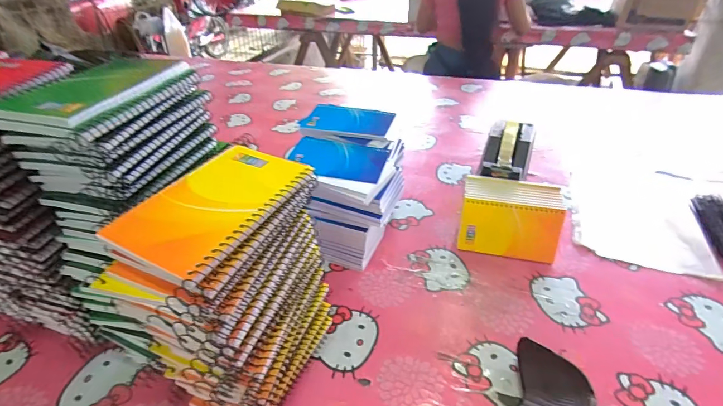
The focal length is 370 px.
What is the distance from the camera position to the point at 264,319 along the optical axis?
0.28 meters

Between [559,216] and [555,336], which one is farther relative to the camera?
[559,216]

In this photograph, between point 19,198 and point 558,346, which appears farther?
point 558,346

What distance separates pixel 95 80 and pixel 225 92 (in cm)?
71.9

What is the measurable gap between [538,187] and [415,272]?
0.22 m

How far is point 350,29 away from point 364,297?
1950 mm

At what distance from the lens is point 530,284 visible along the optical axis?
488mm

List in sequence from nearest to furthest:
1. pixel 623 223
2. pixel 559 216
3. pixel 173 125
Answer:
pixel 173 125 → pixel 559 216 → pixel 623 223

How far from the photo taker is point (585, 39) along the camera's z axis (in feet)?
5.95

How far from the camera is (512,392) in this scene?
14.80 inches

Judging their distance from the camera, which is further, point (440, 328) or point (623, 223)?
point (623, 223)

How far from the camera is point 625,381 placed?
0.38 meters

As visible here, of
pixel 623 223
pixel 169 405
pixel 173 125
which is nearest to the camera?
pixel 173 125

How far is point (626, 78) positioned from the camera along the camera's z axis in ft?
5.82

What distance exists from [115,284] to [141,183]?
9.3cm

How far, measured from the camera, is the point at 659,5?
1.63 m

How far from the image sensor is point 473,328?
1.434ft

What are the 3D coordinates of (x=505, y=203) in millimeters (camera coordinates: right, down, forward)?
(197, 1, 506)

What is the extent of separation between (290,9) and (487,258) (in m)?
2.17

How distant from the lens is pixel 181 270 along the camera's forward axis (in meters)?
0.21

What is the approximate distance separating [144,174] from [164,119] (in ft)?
0.17

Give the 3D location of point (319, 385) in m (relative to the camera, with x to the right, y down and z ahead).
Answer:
(-0.043, 0.189, 0.383)

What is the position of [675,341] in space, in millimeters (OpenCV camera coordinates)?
(356, 157, 419)
